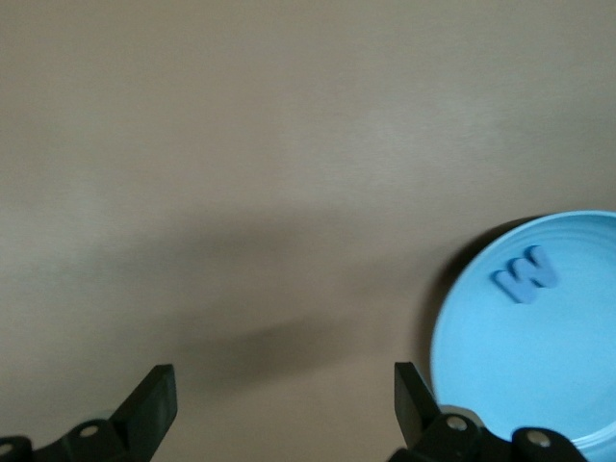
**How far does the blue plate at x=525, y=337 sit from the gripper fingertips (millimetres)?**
Around 198 mm.

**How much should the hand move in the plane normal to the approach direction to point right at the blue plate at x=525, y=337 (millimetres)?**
168 mm right, 29 mm down.

